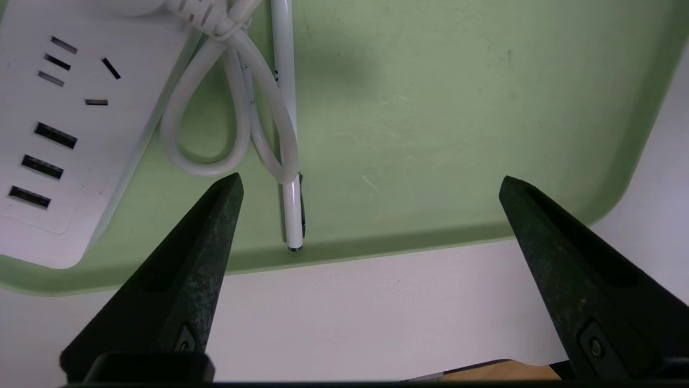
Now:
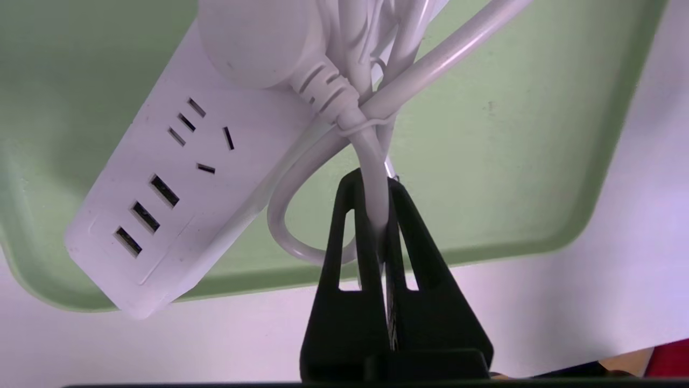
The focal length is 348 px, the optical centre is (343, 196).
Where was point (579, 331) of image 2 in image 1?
hidden
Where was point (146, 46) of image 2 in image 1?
out of view
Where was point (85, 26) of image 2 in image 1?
out of view
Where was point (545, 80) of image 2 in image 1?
[577, 22]
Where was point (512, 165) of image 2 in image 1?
[534, 128]
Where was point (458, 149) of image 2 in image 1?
[470, 108]
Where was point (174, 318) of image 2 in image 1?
hidden
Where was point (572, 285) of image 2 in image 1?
hidden
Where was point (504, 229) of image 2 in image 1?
hidden
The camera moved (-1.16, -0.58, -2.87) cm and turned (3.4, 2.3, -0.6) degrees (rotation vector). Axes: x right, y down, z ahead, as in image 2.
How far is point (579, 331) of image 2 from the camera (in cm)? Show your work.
Match in image 1: hidden, so can't triangulate
Depth by eye ≈ 35.5 cm
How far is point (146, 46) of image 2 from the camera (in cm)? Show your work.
Match in image 1: out of view, so can't triangulate
Depth by eye ≈ 16.2 cm
